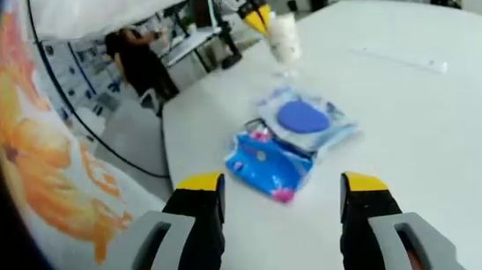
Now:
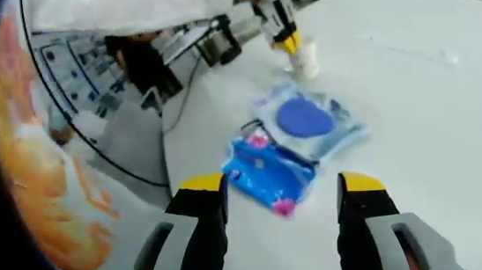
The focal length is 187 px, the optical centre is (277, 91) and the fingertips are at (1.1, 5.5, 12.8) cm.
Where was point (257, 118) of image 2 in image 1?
[259, 116]
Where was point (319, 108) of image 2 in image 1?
[316, 109]
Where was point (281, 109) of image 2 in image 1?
[281, 109]
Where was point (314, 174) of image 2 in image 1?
[311, 163]
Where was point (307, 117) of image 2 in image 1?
[306, 116]
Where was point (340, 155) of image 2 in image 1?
[336, 147]
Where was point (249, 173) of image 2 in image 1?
[252, 164]
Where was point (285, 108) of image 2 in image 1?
[285, 109]
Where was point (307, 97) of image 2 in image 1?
[305, 99]
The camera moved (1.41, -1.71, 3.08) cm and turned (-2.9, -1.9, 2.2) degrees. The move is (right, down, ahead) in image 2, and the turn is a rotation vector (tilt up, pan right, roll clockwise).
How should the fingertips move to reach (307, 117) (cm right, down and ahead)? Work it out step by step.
In image 1: (306, 116)
Lens distortion: small
With the camera's turn undone = (306, 116) rotated by (2.9, 1.9, -2.2) degrees = (313, 105)
Parallax in y = 105 - 117 = -12 px
Pixels from centre = 105 - 91 = 14 px
Depth = (focal length * move down - pixels from centre * move ahead) / parallax = (187 * (-1.71) - 14 * 3.08) / (-12) = (-319.77 - 43.12) / (-12) = -362.89 / (-12) = 30.2 cm
Right of the camera ~ 5.0 cm
Down from the camera ~ 4.3 cm
Offset = (right, down, depth) - fingertips = (5.0, 4.3, 30.2) - (1.1, 5.5, 12.8) = (3.9, -1.2, 17.4) cm
Between the fingers? no
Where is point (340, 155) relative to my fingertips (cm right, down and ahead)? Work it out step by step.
In image 1: (336, 147)
Lens distortion: too large to triangulate
Depth by eye ~ 24.3 cm
Right of the camera ~ 9.0 cm
Down from the camera ~ 9.2 cm
Offset = (right, down, depth) - fingertips = (9.0, 9.2, 24.3) - (1.1, 5.5, 12.8) = (7.9, 3.7, 11.5) cm
Between the fingers? no
